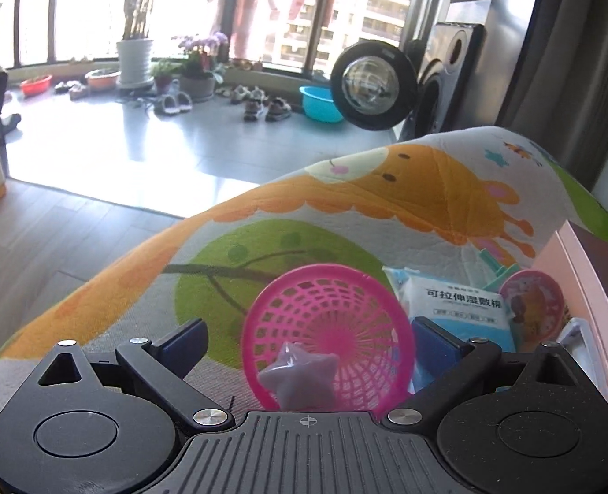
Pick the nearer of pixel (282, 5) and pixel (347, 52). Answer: pixel (347, 52)
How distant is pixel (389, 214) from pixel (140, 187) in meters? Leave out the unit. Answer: 1.19
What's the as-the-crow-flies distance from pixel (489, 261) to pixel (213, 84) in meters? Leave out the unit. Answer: 2.27
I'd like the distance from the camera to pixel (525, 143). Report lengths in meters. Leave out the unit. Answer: 0.54
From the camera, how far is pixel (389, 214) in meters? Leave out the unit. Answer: 0.30
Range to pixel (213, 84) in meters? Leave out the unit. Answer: 2.05
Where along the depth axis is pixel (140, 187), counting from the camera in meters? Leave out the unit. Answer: 1.20
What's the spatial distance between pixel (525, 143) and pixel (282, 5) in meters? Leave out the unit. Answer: 2.25
